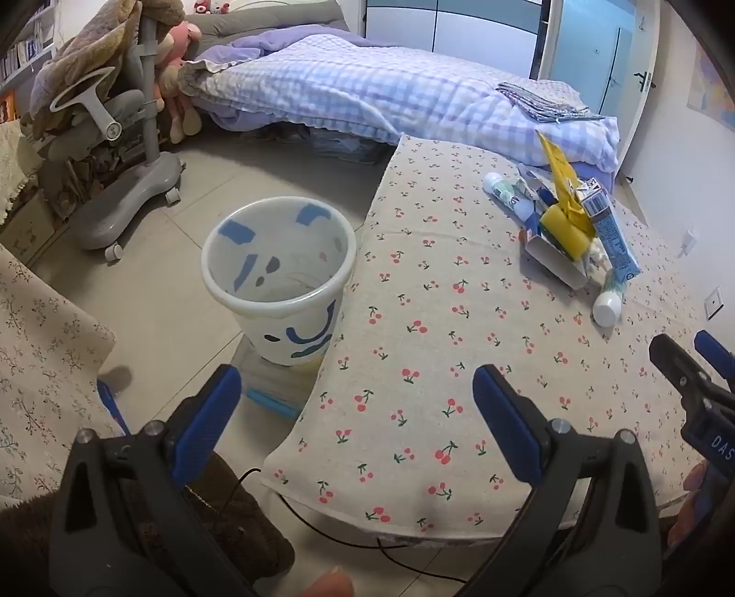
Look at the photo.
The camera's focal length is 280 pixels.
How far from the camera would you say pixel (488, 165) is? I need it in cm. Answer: 43.3 centimetres.
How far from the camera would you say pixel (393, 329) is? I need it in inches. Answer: 9.5 inches.
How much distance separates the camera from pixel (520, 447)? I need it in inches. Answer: 2.4 inches.
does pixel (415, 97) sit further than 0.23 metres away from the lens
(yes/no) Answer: Yes.
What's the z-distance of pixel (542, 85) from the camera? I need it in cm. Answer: 107.6 centimetres.
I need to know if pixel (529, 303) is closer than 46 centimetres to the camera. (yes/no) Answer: Yes.
